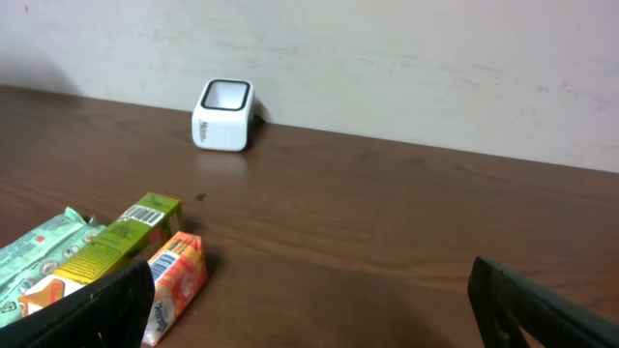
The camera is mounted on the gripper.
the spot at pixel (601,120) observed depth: 51.2 centimetres
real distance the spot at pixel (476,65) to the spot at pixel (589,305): 36.9 centimetres
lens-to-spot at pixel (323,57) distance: 54.8 centimetres
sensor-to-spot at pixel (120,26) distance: 59.0 centimetres
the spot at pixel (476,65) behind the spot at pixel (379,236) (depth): 14.8 centimetres
